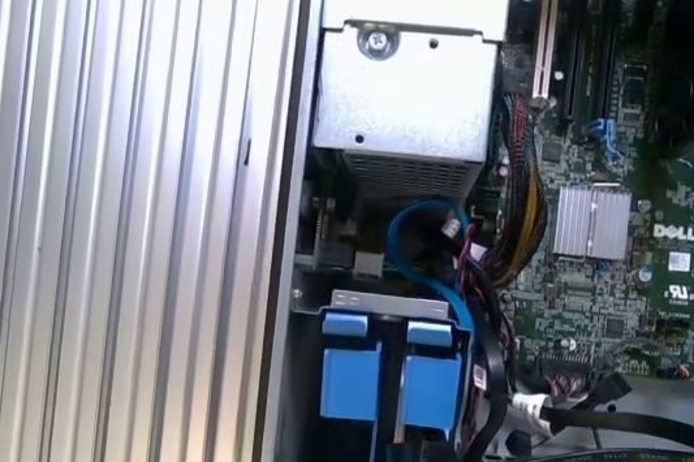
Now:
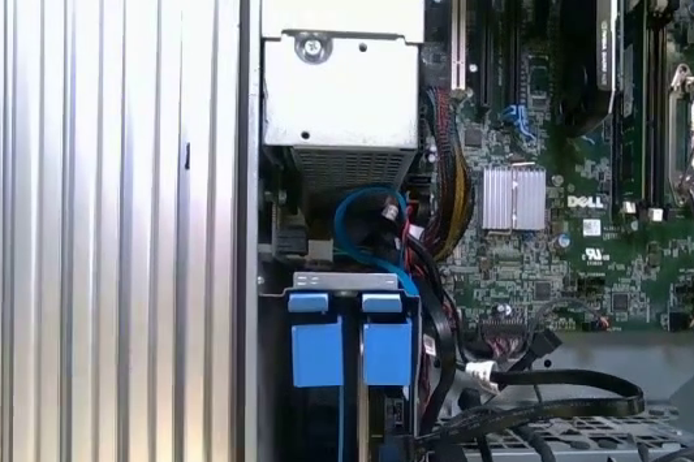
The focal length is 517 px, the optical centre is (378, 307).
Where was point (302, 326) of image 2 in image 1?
[336, 350]
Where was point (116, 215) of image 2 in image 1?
[171, 206]
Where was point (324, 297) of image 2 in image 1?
[364, 320]
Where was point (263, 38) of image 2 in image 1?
[323, 28]
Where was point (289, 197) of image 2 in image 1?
[339, 204]
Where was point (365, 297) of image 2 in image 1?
[410, 325]
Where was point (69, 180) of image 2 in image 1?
[130, 168]
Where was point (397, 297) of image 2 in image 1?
[447, 328]
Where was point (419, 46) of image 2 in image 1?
[499, 45]
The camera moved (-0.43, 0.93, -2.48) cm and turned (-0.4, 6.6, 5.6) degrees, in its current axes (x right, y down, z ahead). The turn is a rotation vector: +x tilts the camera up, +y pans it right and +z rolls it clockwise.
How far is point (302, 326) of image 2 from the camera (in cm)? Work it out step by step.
Same point in image 1: (336, 350)
Lens distortion: small
Without the rotation = (336, 350) rotated by (0.4, -6.6, -5.6) degrees = (280, 354)
Shift in y = 354 - 326 = 28 px
Pixels from centre = 354 - 307 = 47 px
Depth = (focal length × move down - pixels from centre × move ahead) / shift = (517 × 0.93 - 47 × (-2.48)) / 28 = (480.81 - (-116.56)) / 28 = 597.37 / 28 = 21.3 cm
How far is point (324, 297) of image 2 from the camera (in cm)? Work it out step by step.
Same point in image 1: (364, 320)
Lens distortion: small
Without the rotation = (364, 320) rotated by (0.4, -6.6, -5.6) degrees = (305, 321)
Shift in y = 321 - 297 = 24 px
Pixels from centre = 321 - 307 = 14 px
Depth = (focal length × move down - pixels from centre × move ahead) / shift = (517 × 0.93 - 14 × (-2.48)) / 24 = (480.81 - (-34.72)) / 24 = 515.53 / 24 = 21.5 cm
